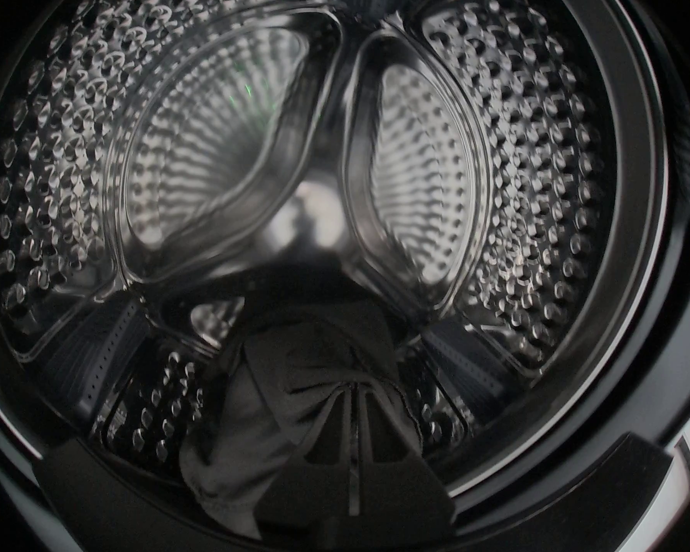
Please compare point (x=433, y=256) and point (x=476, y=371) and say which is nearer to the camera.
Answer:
Point (x=476, y=371), I think.
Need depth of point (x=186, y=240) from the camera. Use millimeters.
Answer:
Somewhere near 170 millimeters.
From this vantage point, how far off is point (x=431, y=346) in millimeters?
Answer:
About 245 millimeters from the camera.
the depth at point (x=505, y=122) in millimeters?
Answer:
I'd say 144 millimeters.
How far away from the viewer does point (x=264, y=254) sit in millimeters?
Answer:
Estimated at 184 millimeters.
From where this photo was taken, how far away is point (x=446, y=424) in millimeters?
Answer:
About 192 millimeters.
